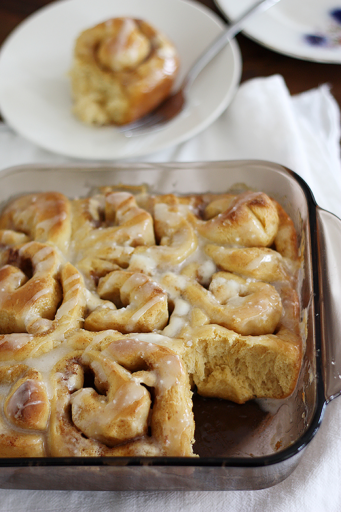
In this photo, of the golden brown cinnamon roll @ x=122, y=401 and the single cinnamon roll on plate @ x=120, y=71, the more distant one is the single cinnamon roll on plate.
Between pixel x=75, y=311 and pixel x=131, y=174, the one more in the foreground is pixel x=75, y=311.
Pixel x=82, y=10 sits 64.1 cm from the camera.
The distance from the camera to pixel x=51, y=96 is 60.4 cm.
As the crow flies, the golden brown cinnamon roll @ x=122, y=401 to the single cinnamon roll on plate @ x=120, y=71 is 28.7 cm.
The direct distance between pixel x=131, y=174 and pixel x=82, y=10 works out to 22.2 cm.
